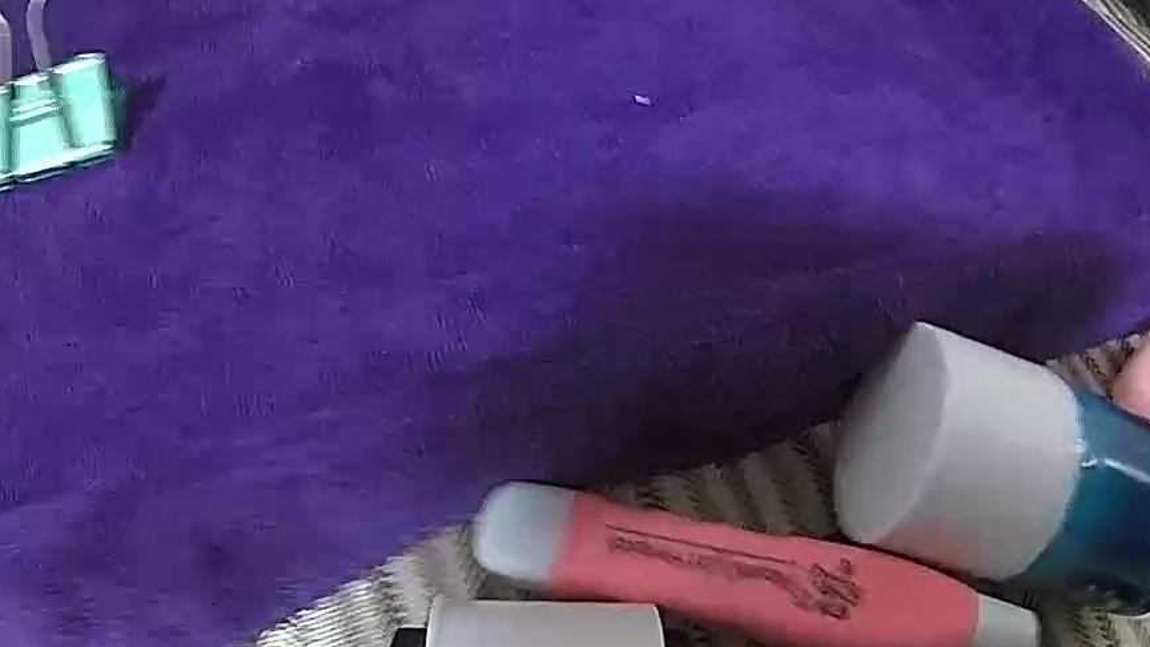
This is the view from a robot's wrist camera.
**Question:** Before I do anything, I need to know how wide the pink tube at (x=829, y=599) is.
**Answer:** 0.015 m

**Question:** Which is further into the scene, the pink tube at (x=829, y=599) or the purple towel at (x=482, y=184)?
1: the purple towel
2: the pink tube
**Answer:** 1: the purple towel

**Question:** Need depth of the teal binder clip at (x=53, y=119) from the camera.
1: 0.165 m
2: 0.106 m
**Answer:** 1: 0.165 m

